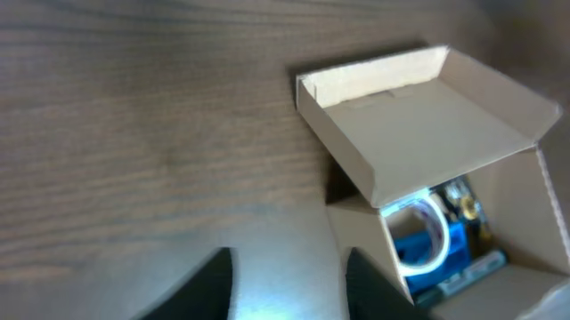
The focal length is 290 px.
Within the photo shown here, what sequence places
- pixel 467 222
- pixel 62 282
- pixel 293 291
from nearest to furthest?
pixel 62 282 < pixel 293 291 < pixel 467 222

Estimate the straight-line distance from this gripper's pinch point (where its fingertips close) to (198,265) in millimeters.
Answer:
205

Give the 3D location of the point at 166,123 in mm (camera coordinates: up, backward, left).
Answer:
(36, -274, 116)

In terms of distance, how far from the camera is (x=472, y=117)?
0.999ft

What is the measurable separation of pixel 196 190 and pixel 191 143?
4.6cm

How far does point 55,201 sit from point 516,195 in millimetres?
443

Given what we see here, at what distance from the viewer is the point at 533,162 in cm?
28.0

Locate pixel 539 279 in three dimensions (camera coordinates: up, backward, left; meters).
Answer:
(-0.122, -0.292, -0.256)

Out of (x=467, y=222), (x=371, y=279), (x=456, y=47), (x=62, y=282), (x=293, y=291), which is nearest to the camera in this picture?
(x=371, y=279)

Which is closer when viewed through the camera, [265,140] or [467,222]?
[265,140]

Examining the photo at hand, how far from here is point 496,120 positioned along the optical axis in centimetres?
30.2

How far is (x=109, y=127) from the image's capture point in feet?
0.850

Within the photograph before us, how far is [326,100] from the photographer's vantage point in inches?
12.08

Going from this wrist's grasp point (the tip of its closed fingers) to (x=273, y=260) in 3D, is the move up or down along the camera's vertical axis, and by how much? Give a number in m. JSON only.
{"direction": "down", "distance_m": 0.067}

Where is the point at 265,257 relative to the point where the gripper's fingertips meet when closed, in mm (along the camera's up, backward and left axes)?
(-64, -195, 21)

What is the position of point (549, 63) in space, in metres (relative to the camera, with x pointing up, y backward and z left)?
(0.152, -0.450, -0.409)

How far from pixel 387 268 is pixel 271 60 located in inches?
9.10

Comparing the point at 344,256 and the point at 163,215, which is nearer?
the point at 163,215

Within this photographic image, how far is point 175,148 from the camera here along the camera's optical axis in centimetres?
27.4

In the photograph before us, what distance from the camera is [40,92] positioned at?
24.5 cm

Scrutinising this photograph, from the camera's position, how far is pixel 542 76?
442 mm

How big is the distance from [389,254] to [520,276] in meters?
0.196

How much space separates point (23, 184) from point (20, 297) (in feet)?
0.295

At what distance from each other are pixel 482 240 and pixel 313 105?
27.3 centimetres

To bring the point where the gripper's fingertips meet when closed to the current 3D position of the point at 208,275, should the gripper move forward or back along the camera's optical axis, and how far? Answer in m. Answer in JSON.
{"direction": "back", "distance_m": 0.023}

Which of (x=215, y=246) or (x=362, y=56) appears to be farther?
(x=362, y=56)

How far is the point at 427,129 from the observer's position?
0.289 m
